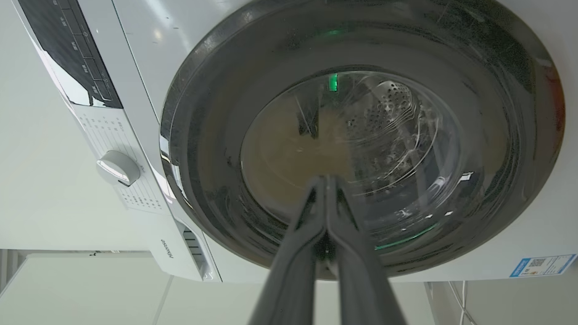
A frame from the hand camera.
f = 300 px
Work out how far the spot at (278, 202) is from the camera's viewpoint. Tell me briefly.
It's about 48.0 centimeters away.
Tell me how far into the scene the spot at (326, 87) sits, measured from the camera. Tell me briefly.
The camera is 35.7 centimeters from the spot at (326, 87).
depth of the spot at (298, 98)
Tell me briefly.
I'd say 35.8 centimeters.
